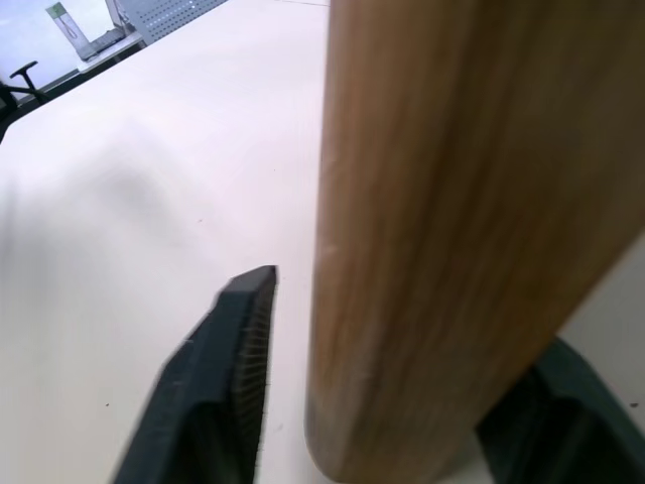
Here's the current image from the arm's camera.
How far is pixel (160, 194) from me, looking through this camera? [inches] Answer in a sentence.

The range from the camera to pixel (160, 194) is 8.9 in.

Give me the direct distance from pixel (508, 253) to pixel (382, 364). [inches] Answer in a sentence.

The distance from pixel (508, 253) to pixel (382, 364) is 1.0 in.

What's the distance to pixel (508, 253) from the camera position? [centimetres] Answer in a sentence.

The estimated depth of pixel (508, 253) from the camera is 5.2 cm.

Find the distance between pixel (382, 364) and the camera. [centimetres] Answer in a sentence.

In this image, the depth of pixel (382, 364) is roughly 6.0 cm.

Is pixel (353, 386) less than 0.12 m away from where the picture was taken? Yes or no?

Yes.

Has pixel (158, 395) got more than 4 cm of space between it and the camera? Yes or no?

Yes.

